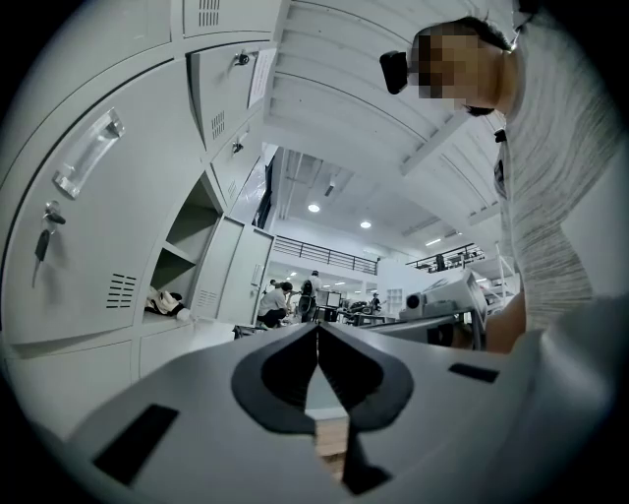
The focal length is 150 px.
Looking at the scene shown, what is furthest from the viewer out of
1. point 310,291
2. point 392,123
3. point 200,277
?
point 310,291

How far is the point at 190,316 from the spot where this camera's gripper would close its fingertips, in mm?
574

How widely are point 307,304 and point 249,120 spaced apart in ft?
10.95

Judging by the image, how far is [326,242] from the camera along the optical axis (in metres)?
5.75

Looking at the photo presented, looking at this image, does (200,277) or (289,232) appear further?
(289,232)

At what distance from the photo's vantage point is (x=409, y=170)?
1.51 meters

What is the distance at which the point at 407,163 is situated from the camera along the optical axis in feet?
5.02

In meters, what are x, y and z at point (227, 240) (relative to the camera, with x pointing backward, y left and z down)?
(-0.555, 0.359, -0.045)

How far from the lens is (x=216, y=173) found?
1.287 ft

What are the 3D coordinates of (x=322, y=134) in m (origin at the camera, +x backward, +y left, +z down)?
(-1.347, -0.081, -1.259)

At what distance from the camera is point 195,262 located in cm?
48.9

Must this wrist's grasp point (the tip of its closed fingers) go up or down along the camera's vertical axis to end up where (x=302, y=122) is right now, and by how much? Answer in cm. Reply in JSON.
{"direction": "up", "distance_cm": 140.7}

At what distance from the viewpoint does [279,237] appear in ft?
17.29

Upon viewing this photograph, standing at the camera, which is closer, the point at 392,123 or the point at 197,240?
the point at 197,240

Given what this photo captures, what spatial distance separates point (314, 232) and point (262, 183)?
4655 millimetres

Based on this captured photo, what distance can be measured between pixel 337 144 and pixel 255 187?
110.7cm

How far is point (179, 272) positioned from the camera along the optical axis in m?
0.47

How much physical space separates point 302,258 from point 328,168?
10.174ft

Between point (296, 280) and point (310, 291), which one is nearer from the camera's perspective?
point (310, 291)

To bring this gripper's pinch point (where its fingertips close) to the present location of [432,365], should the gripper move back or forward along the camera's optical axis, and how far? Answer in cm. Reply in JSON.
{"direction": "back", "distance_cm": 6.9}

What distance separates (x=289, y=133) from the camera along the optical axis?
4.294 ft

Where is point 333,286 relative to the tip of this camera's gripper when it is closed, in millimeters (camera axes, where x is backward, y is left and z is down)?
(-5347, -681, 1279)

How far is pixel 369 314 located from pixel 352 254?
366.5 cm

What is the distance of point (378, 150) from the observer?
146.3 centimetres

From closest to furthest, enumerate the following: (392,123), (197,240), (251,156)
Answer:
1. (197,240)
2. (251,156)
3. (392,123)

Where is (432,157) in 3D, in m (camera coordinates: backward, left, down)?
(-1.313, -1.404, -1.131)

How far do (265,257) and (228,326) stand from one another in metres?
0.57
